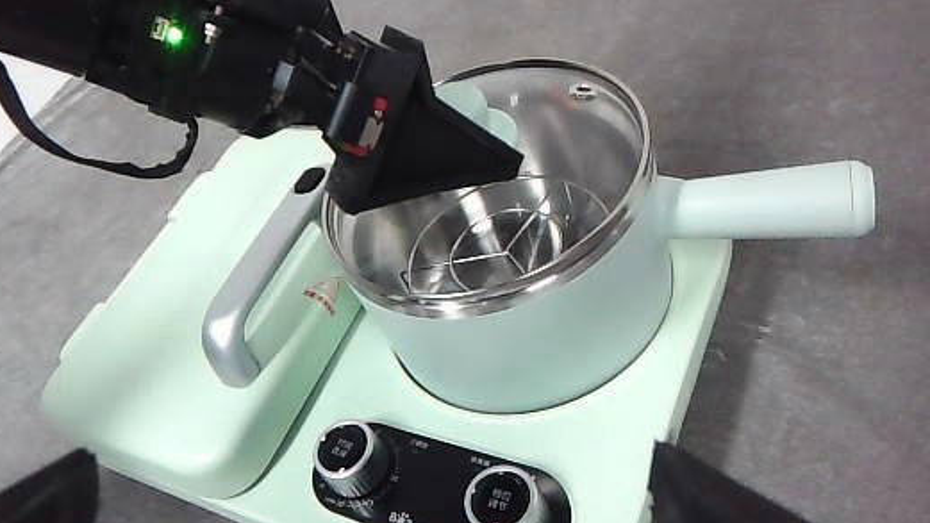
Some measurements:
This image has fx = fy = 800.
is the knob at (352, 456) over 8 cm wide no
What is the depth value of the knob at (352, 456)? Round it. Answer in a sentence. The estimated depth of the knob at (352, 456) from the camera is 39 cm.
